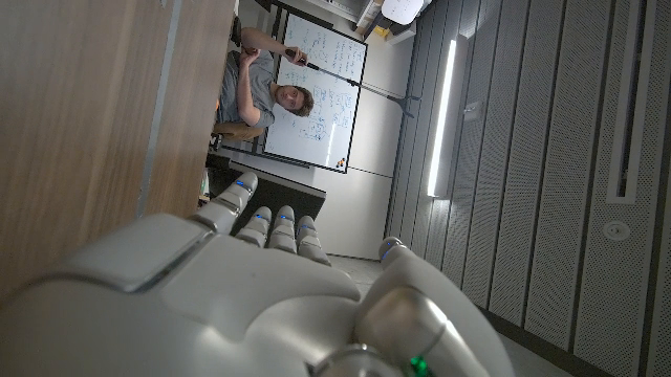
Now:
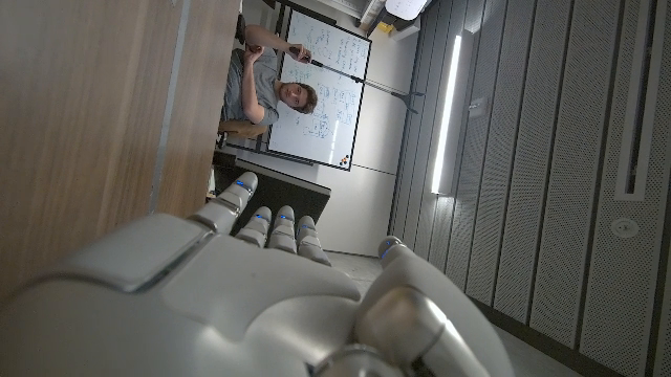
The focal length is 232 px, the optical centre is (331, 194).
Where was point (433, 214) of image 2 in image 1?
[429, 216]
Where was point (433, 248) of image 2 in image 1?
[429, 251]
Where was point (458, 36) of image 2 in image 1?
[453, 40]
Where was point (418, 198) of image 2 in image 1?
[414, 201]
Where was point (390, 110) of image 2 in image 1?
[386, 113]
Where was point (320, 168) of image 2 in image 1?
[316, 170]
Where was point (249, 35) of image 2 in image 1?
[244, 37]
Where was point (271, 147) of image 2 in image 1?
[266, 149]
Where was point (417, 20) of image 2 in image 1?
[413, 24]
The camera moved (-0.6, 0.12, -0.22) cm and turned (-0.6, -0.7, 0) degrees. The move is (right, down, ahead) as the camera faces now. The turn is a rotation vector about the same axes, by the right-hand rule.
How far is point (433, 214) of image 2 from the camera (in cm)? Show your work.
Same point in image 1: (429, 216)
Lens distortion: small
Without the rotation = (429, 216) rotated by (0.6, 0.7, 0) degrees = (432, 214)
Disparity in x = 432 - 433 = -1 px, too small to triangulate
Depth by eye ≈ 205.8 cm
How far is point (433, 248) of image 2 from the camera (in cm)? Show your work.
Same point in image 1: (429, 251)
Lens distortion: small
Without the rotation = (429, 251) rotated by (0.6, 0.7, 0) degrees = (432, 249)
Disparity in x = 432 - 433 = -1 px, too small to triangulate
Depth by eye ≈ 199.3 cm
